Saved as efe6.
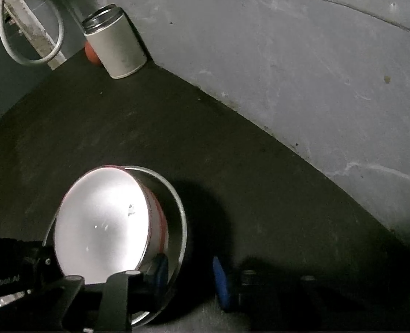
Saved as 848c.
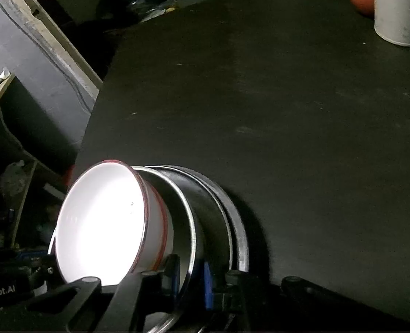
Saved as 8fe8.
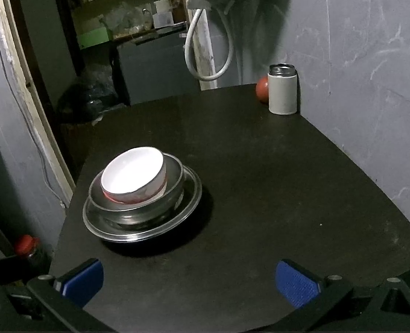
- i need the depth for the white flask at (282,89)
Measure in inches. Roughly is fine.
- 22 in
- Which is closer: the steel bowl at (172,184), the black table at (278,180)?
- the steel bowl
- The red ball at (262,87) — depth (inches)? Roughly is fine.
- 25 in
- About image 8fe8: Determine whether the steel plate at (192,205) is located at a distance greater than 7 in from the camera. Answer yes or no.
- yes
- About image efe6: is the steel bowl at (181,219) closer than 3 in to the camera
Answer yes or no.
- no
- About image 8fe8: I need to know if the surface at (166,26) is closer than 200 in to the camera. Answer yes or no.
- yes
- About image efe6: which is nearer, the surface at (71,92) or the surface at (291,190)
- the surface at (291,190)
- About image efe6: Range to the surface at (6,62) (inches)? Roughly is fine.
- 34 in
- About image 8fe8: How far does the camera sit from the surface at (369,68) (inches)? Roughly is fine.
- 13 in
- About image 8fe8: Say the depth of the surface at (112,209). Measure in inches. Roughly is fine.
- 12 in
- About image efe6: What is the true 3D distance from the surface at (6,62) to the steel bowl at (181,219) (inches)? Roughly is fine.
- 47 in
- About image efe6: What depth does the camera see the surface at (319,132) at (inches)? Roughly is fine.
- 8 in
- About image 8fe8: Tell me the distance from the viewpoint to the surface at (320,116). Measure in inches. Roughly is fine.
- 21 in
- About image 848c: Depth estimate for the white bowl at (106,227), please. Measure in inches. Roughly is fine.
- 7 in
